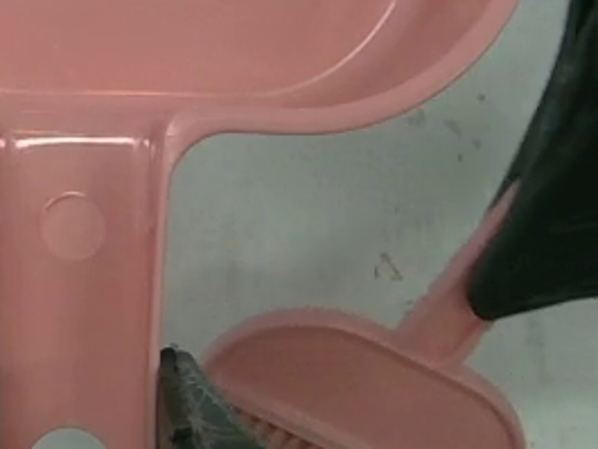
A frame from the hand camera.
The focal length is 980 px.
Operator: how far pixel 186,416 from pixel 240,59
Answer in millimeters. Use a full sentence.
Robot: Between pixel 186,416 and pixel 240,59, the distance is 69 millimeters.
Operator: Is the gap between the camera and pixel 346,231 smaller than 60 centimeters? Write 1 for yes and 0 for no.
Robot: 1
